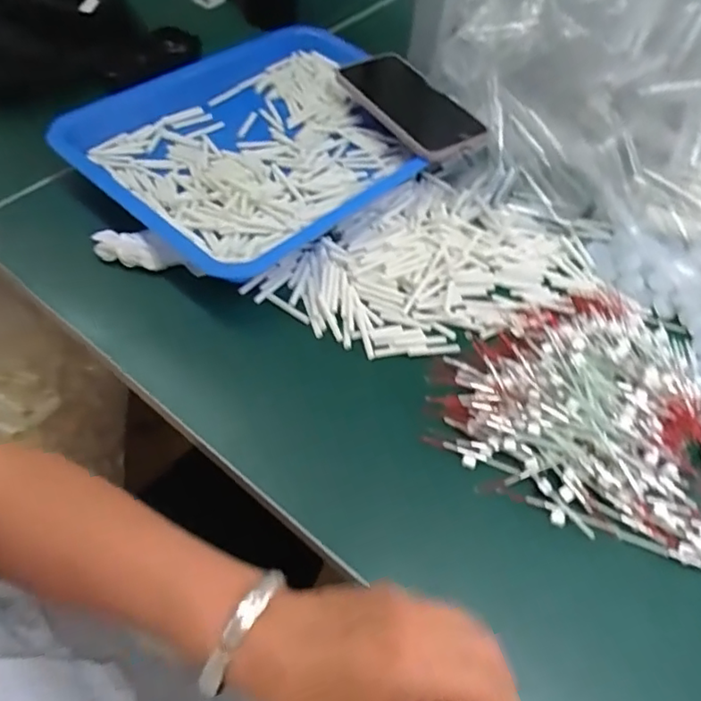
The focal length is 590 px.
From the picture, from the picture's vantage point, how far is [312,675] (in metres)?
0.258

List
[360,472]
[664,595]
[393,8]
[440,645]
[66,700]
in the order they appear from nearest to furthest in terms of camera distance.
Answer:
[440,645] → [66,700] → [664,595] → [360,472] → [393,8]

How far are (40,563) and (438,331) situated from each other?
30.1 centimetres

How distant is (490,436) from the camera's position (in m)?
0.401

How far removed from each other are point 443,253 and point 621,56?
0.243 m

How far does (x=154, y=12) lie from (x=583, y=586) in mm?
731

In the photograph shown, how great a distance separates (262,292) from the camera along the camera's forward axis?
464mm

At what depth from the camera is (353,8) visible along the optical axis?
714 millimetres

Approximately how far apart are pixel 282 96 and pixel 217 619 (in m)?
0.497

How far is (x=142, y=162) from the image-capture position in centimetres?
52.4

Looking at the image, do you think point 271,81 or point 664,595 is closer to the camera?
point 664,595

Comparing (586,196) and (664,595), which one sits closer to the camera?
(664,595)

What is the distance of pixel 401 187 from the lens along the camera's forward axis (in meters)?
0.537

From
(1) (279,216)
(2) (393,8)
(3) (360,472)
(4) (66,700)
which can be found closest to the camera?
(4) (66,700)

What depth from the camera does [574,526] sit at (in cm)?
37.9

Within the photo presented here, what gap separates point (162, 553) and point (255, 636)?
6.5 centimetres

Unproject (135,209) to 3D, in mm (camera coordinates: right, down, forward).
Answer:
(-168, -110, 460)

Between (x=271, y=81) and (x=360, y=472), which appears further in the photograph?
(x=271, y=81)

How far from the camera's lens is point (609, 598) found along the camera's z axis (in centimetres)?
37.4

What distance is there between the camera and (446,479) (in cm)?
40.1

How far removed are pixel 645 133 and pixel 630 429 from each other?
287 millimetres

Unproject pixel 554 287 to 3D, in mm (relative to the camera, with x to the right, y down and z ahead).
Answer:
(171, -53, 495)

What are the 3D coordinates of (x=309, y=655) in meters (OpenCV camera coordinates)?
(-0.018, 0.136, 0.262)
